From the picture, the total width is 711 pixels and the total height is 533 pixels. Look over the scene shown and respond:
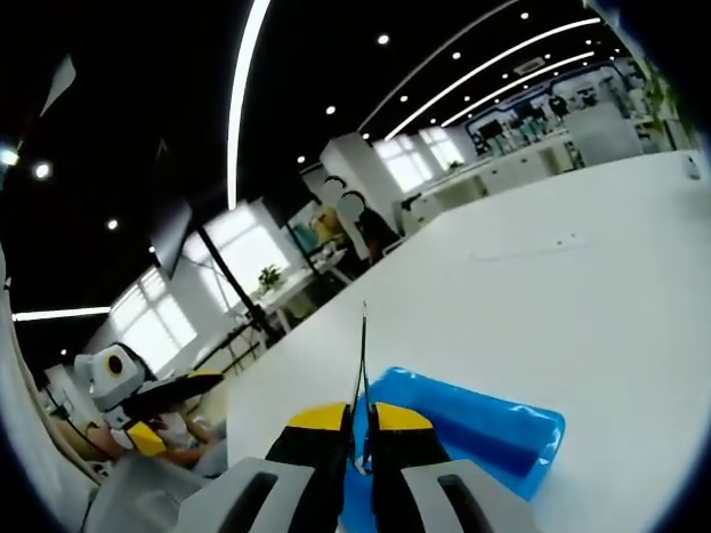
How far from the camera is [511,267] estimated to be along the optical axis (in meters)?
0.33

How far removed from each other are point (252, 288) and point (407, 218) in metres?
2.86

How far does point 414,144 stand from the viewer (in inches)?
214.46

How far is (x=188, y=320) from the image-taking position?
335.9 cm

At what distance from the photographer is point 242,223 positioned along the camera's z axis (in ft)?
13.27

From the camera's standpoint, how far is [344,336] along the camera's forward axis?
48.6 cm

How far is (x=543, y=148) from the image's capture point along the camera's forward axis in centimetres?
167.1

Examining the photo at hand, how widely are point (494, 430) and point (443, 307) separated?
9.98 inches

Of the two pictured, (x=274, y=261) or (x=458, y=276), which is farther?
(x=274, y=261)

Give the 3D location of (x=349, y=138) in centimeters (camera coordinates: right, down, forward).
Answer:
(-10.5, -227.5, 384.8)

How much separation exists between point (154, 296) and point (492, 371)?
185.03 inches

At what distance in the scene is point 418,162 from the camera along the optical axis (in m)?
5.38

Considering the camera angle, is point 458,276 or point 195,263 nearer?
point 458,276

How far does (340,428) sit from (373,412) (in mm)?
20

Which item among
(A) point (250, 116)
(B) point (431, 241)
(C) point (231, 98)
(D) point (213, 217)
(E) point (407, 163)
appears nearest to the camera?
(B) point (431, 241)

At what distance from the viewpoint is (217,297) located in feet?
11.99

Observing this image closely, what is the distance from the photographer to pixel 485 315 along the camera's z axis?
0.908ft

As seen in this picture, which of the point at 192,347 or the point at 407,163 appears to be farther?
the point at 407,163

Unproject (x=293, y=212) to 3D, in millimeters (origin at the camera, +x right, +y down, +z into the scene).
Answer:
(-469, -415, 1772)

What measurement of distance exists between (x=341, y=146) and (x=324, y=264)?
8.444ft

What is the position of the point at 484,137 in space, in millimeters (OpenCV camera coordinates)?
(2805, -2921, 4220)

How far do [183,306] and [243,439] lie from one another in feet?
13.63

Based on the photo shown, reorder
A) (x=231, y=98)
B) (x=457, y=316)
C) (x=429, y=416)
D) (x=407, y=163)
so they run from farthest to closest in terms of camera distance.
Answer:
1. (x=407, y=163)
2. (x=231, y=98)
3. (x=457, y=316)
4. (x=429, y=416)
